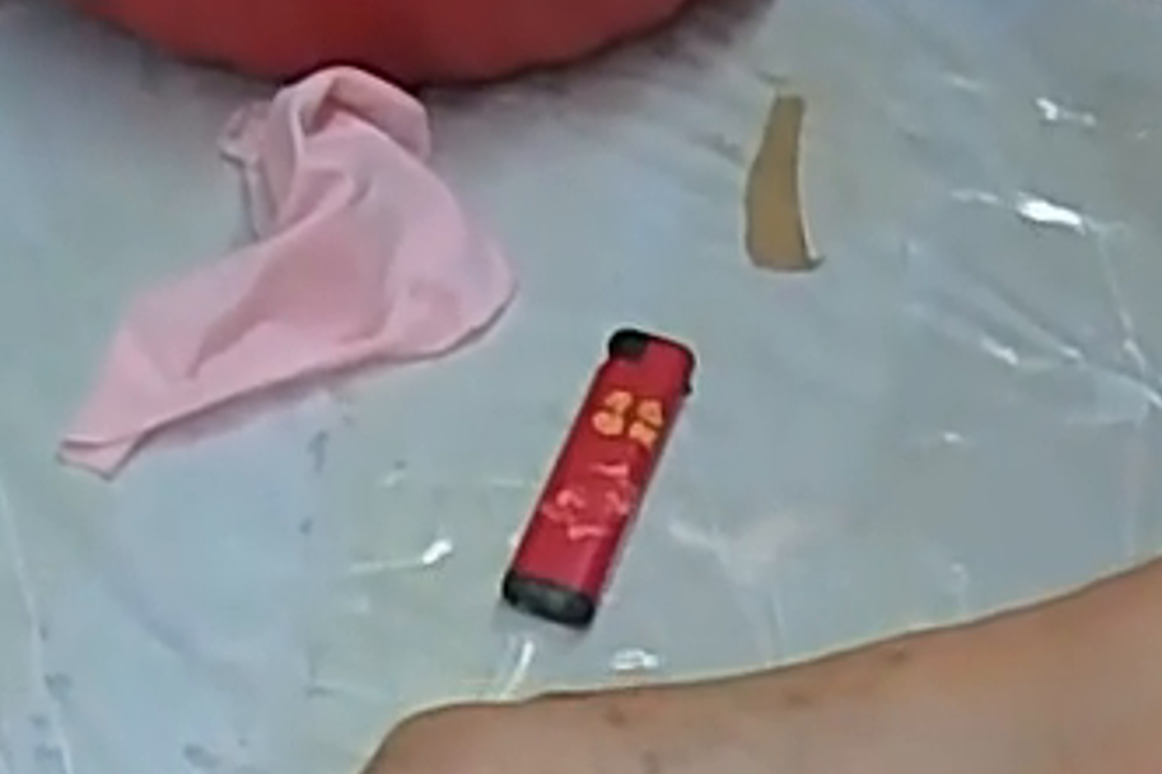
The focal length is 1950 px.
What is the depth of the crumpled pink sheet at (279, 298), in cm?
42.6
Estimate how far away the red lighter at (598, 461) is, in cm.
39.3
